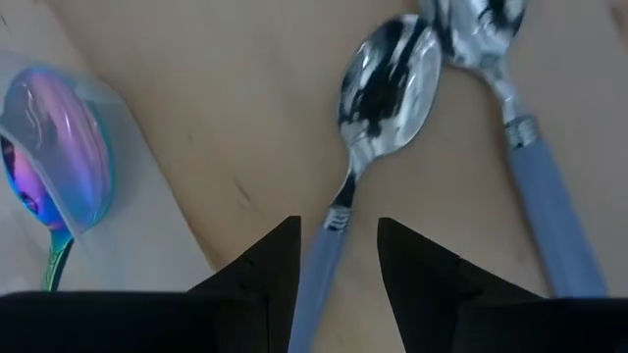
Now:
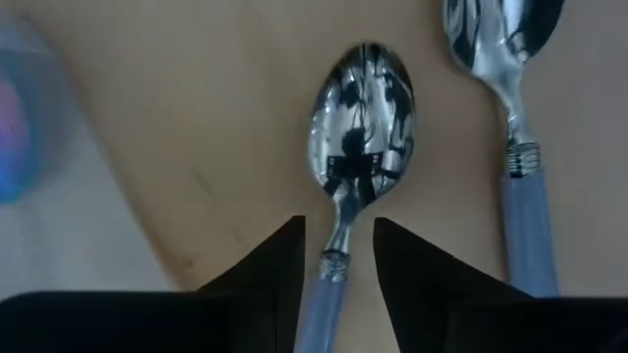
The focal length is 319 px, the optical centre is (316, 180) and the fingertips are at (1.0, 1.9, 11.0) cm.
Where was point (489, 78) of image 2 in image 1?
[473, 65]
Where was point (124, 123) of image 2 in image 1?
[180, 149]
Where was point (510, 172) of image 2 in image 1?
[514, 145]
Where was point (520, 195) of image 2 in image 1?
[527, 161]
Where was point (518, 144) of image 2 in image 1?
[514, 118]
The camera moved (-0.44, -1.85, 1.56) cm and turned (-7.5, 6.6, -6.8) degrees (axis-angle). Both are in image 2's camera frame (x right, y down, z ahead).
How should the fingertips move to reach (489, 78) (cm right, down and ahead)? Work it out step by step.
In image 1: (473, 65)
Lens distortion: small
With the camera's turn undone = (473, 65) rotated by (7.5, -6.6, 6.8) degrees = (451, 41)
Disparity in x = 451 - 489 = -38 px
Pixels from centre = 451 - 316 = 135 px
Depth = (focal length * move right - pixels from centre * move ahead) / disparity = (319 * (-0.44) - 135 * 1.56) / (-38) = (-140.36 - 210.6) / (-38) = -350.96 / (-38) = 9.2 cm
Right of the camera = (x - centre x) * depth / focal length = (489 - 316) * 9.2 / 319 = 5.0 cm
Down from the camera = (y - centre y) * depth / focal length = (78 - 180) * 9.2 / 319 = -2.9 cm
Offset = (right, down, depth) - fingertips = (5.0, -2.9, 9.2) - (1.0, 1.9, 11.0) = (4.0, -4.8, -1.8) cm
Is that point where the fingertips would close? no
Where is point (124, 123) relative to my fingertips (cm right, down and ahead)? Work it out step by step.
In image 1: (180, 149)
Lens distortion: small
With the camera's turn undone = (180, 149) rotated by (7.5, -6.6, 6.8) degrees = (138, 83)
Disparity in y = 83 - 123 = -40 px
Pixels from centre = 83 - 180 = -97 px
Depth = (focal length * move down - pixels from centre * move ahead) / disparity = (319 * (-1.85) - (-97) * 1.56) / (-40) = (-590.15 - (-151.32)) / (-40) = -438.83 / (-40) = 11.0 cm
Right of the camera = (x - centre x) * depth / focal length = (124 - 316) * 11.0 / 319 = -6.6 cm
Down from the camera = (y - centre y) * depth / focal length = (123 - 180) * 11.0 / 319 = -2.0 cm
Offset = (right, down, depth) - fingertips = (-6.6, -2.0, 11.0) - (1.0, 1.9, 11.0) = (-7.6, -3.9, 0.0) cm
Is that point where the fingertips would close? no
